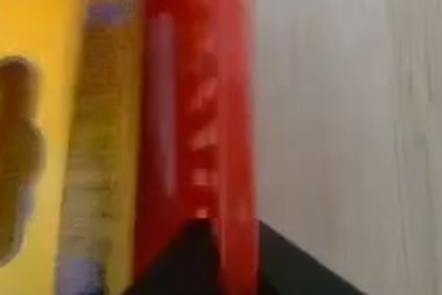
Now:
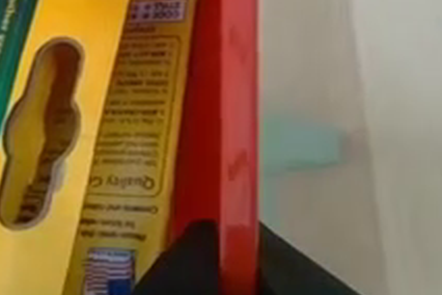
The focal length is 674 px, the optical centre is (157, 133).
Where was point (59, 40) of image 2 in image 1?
moved
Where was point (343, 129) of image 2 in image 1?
out of view
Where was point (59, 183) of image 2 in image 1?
moved
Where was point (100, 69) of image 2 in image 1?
moved
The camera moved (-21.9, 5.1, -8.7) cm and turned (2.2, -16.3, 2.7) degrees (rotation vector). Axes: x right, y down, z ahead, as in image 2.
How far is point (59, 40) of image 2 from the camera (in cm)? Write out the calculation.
Match in image 1: it moved, so can't triangulate
Estimated depth ~ 13.6 cm
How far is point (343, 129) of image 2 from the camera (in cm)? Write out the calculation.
Match in image 1: out of view, so can't triangulate
Estimated depth ~ 30.4 cm
